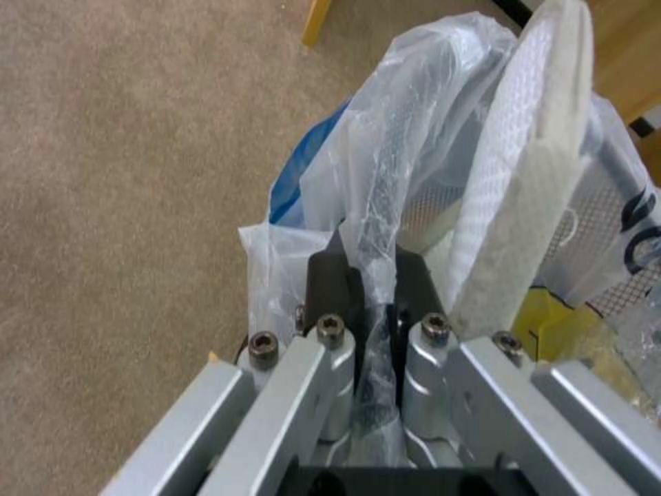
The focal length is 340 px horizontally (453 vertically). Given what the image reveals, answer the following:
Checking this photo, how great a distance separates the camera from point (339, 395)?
9.1 centimetres

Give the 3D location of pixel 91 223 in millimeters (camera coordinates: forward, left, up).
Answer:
(421, 301, 25)

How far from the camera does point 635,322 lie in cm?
19.0

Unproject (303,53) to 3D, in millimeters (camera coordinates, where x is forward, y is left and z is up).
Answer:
(675, 54, 296)

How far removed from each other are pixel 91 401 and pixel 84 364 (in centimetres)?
3.3

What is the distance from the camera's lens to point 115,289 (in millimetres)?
411

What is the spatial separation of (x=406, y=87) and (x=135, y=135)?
47.9cm

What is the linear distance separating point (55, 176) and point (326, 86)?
46.1 centimetres

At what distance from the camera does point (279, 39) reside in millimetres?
655

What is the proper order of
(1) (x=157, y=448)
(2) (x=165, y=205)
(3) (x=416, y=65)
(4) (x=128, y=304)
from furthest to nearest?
(2) (x=165, y=205) → (4) (x=128, y=304) → (3) (x=416, y=65) → (1) (x=157, y=448)

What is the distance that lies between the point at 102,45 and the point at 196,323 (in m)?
0.343

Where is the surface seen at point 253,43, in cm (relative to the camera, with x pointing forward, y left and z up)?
(62.2, 14.3, 28.8)

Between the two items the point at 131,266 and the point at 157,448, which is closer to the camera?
the point at 157,448

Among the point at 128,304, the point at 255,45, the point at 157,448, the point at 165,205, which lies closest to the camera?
the point at 157,448

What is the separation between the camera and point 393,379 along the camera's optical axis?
0.338 feet

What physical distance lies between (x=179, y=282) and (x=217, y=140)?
0.185m

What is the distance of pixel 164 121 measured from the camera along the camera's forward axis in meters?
0.500

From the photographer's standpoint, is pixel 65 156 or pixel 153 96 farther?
pixel 153 96

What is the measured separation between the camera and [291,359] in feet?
0.264

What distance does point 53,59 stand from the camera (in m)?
0.456

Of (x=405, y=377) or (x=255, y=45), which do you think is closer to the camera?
(x=405, y=377)

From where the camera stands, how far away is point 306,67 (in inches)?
26.27

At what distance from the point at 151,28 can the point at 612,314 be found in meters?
0.640
